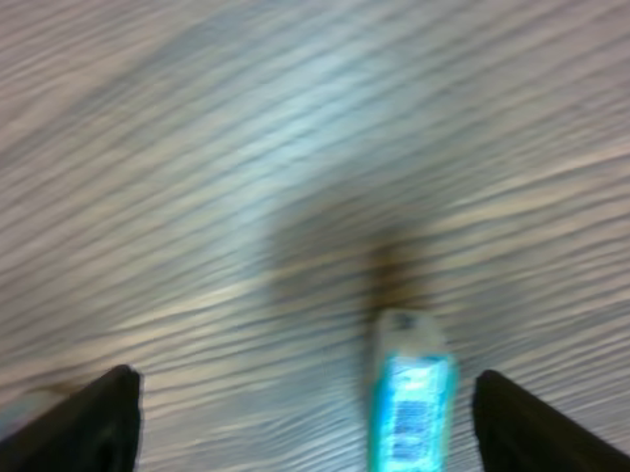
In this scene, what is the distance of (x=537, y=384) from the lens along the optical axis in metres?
0.203

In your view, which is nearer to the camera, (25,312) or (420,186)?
(420,186)

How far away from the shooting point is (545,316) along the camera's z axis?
0.199 meters

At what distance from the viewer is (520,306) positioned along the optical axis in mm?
199

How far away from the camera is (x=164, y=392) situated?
217mm

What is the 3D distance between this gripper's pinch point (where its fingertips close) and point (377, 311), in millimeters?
113

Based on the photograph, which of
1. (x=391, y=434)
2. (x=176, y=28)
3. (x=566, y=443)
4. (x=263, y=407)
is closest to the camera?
(x=566, y=443)

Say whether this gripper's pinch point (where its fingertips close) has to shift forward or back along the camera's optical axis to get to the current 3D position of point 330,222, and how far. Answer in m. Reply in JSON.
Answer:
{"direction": "forward", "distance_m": 0.105}

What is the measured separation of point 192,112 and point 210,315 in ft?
0.320

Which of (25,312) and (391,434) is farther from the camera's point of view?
(25,312)

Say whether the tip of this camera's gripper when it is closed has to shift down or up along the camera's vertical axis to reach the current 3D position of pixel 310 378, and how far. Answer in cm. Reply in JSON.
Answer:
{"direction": "down", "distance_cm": 3.6}

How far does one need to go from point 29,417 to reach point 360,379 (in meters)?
0.152

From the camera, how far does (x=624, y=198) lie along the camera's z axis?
190mm

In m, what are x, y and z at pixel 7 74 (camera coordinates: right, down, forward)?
(-0.146, -0.077, 0.201)

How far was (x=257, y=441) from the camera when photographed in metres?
0.217

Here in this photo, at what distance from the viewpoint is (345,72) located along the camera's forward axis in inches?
7.50

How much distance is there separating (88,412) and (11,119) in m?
0.189

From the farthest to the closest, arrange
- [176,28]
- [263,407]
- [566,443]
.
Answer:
[263,407] > [176,28] > [566,443]

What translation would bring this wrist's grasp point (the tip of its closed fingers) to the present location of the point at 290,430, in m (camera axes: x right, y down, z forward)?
(-0.013, 0.064, 0.120)

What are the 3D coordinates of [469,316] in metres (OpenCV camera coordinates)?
(0.073, 0.038, 0.201)

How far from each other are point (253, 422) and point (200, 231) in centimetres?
10.0

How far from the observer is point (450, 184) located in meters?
0.194

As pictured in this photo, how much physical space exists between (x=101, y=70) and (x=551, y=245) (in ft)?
0.736

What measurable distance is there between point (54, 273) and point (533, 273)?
232 mm

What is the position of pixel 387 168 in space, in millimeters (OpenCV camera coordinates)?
(33, -31, 195)

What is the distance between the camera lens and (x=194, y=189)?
202 mm
